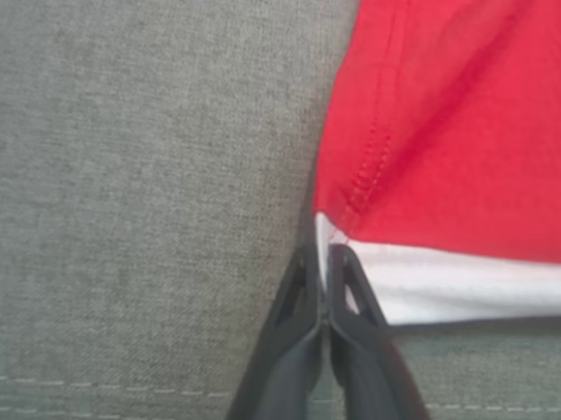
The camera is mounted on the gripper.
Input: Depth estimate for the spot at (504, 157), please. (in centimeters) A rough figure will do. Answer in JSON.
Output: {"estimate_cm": 13}
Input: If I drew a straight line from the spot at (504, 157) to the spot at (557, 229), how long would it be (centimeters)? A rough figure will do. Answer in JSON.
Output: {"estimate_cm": 3}
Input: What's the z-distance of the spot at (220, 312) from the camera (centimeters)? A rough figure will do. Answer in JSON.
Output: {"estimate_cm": 11}
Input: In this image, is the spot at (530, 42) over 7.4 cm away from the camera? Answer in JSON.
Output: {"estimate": true}
